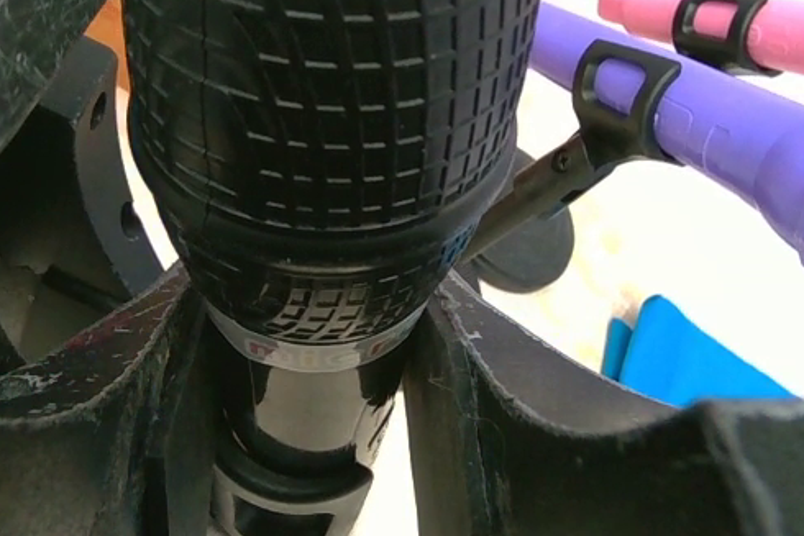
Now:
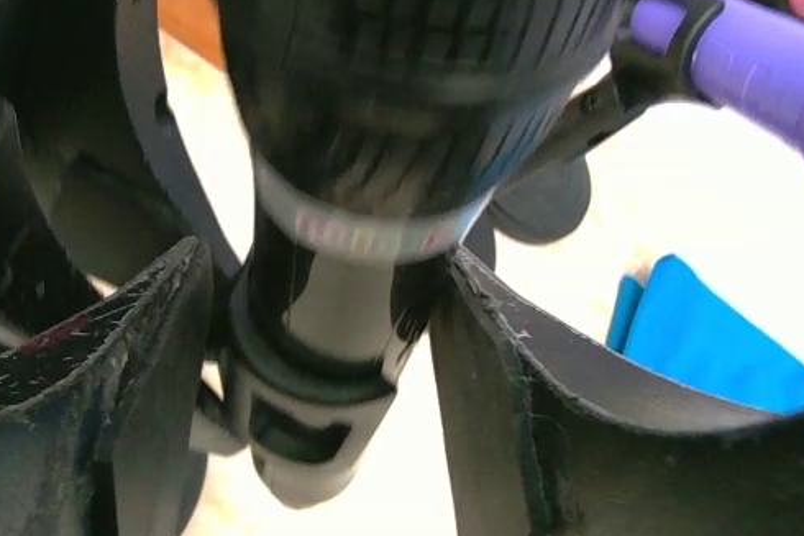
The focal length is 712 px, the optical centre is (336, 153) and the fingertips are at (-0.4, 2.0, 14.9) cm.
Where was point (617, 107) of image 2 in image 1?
[587, 166]
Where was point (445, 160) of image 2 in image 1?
[372, 291]
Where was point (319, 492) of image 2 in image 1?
out of view
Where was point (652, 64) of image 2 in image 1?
[617, 125]
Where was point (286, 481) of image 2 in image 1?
out of view
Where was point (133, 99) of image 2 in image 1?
[98, 217]
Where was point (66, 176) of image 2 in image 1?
[38, 286]
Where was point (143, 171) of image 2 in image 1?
[113, 281]
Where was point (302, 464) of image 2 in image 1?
out of view
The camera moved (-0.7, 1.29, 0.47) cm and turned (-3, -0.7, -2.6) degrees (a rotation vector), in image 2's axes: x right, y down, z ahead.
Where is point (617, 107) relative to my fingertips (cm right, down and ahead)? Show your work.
Match in image 1: (587, 166)
Lens distortion: small
Corrected for the turn = (587, 166) rotated by (3, 0.7, 2.6) degrees = (597, 140)
Shift in y = 140 - 107 = 33 px
Pixels from centre = 140 - 153 = -13 px
Depth = (focal length · move down - pixels from centre · move ahead) / shift = (712 · 1.29 - (-13) · 0.47) / 33 = (918.48 - (-6.11)) / 33 = 924.59 / 33 = 28.0 cm
Right of the camera = (x - centre x) · depth / focal length = (617 - 336) · 28.0 / 712 = 11.1 cm
Down from the camera = (y - centre y) · depth / focal length = (107 - 153) · 28.0 / 712 = -1.8 cm
Offset = (right, down, depth) - fingertips = (11.1, -1.8, 28.0) - (-0.4, 2.0, 14.9) = (11.5, -3.8, 13.1) cm
Between the fingers? no
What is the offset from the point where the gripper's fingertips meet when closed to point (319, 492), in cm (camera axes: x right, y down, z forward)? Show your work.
Match in image 1: out of view, so can't triangulate
Depth ≈ 16.8 cm
Right of the camera = (x - centre x) · depth / focal length = (319 - 336) · 16.8 / 712 = -0.4 cm
Down from the camera = (y - centre y) · depth / focal length = (492 - 153) · 16.8 / 712 = 8.0 cm
Offset = (right, down, depth) - fingertips = (-0.4, 8.0, 16.8) - (-0.4, 2.0, 14.9) = (0.0, 6.0, 1.9) cm
Between the fingers? no
